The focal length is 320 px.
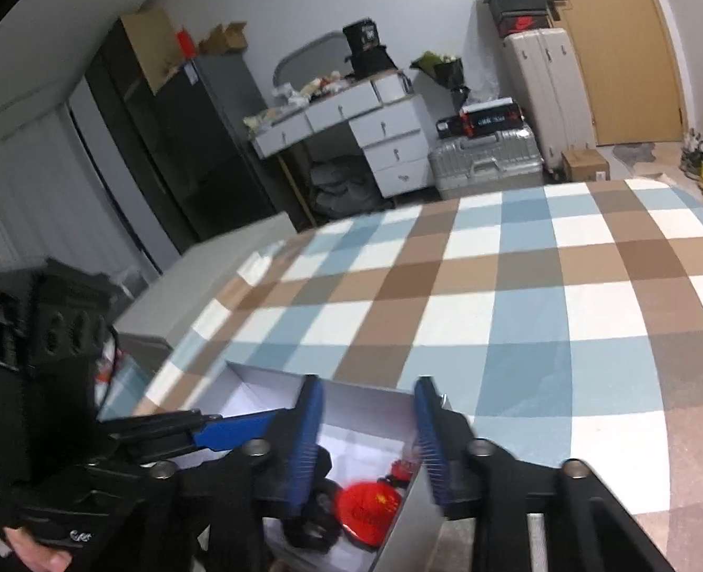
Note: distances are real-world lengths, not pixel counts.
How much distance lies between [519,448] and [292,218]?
2.08m

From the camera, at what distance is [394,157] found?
156.7 centimetres

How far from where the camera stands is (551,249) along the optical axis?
0.28 m

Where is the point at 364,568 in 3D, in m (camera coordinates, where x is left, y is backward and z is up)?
(-0.004, -0.128, -0.154)

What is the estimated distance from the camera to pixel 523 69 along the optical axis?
40.11 inches

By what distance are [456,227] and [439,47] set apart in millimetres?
1734

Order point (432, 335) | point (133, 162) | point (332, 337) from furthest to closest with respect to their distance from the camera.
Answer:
point (133, 162), point (332, 337), point (432, 335)

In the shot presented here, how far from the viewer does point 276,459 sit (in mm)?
74

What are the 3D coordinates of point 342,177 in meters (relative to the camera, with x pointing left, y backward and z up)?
(0.062, -1.919, 0.669)

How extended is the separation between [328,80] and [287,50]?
0.56m

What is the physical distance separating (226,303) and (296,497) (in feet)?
1.54

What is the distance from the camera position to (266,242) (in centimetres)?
59.5

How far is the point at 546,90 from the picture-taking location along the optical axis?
40.72 inches

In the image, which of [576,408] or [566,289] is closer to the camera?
[576,408]

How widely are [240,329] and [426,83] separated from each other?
1778 mm

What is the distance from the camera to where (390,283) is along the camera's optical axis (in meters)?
0.36

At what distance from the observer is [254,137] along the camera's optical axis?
173.6cm

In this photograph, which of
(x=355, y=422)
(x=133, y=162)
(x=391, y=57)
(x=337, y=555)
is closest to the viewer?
(x=337, y=555)

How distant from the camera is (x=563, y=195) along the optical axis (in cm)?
35.0

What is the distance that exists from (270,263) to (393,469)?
1.504 feet

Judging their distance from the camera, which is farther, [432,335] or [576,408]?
[432,335]

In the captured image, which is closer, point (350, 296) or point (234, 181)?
point (350, 296)

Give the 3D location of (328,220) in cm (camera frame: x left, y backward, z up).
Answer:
(14.9, -204.6, 41.7)
